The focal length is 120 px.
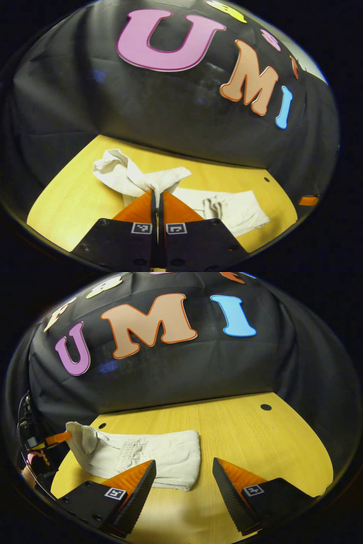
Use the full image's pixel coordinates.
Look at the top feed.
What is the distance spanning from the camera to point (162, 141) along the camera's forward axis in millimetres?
475

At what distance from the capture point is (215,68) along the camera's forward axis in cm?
32.2

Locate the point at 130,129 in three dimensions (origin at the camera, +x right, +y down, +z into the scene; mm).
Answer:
(-191, -28, 427)

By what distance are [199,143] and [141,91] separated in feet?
1.05

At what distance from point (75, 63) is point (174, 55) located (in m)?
0.34

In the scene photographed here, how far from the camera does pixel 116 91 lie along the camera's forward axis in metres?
0.33

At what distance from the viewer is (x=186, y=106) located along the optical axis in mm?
394

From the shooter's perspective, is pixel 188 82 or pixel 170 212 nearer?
pixel 170 212

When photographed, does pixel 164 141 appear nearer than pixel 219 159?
Yes

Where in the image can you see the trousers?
(239, 211)

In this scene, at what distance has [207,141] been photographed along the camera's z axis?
49.4cm

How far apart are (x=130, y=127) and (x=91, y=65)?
30.4 centimetres

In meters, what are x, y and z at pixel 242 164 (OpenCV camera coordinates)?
(0.359, 0.177, 0.620)

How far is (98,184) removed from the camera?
238 millimetres

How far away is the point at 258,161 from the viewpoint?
62.9 cm

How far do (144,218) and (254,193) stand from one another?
1.769ft

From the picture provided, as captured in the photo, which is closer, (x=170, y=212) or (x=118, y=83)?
(x=170, y=212)

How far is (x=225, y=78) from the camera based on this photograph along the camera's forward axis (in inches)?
13.63
